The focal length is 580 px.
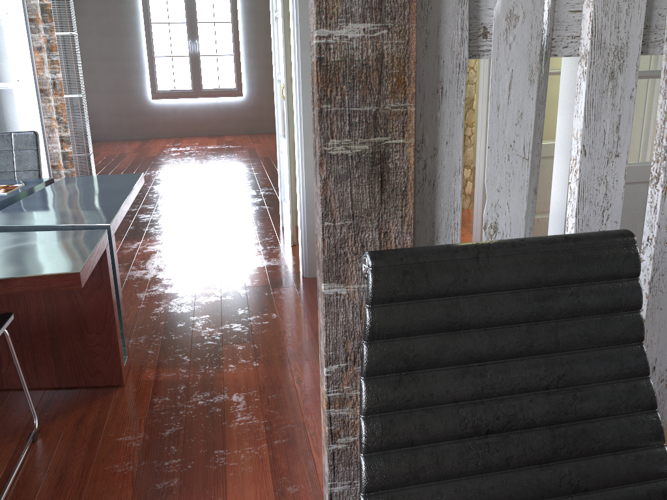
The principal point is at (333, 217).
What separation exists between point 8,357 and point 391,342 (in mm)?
2104

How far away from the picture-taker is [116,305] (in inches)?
91.9

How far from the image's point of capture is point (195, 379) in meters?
2.42

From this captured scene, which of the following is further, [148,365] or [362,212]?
[148,365]

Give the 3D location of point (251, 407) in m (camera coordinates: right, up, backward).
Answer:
(-0.31, -0.73, -2.22)

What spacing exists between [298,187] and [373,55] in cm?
242

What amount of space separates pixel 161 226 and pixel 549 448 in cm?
426

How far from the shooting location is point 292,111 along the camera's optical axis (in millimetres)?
4415

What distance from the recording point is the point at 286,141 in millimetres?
3964

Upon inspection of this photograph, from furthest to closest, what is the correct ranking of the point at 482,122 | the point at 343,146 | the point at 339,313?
the point at 482,122, the point at 339,313, the point at 343,146

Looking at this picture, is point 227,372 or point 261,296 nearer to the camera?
point 227,372

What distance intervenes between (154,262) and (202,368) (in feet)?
5.01

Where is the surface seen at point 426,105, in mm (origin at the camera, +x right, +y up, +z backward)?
(175, 210, -1080)

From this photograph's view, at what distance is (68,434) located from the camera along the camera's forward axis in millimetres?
2078

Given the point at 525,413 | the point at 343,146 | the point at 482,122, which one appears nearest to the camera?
the point at 525,413

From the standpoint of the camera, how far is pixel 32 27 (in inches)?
147

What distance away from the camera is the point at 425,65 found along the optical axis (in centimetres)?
106

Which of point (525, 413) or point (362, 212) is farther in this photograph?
point (362, 212)

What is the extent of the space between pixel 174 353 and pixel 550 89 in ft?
15.3

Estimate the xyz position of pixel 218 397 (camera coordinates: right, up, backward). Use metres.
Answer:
(-0.46, -0.71, -2.29)

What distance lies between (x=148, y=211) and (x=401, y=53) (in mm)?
4576

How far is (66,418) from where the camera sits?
2.17m

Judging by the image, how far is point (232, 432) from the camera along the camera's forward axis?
2.07 m
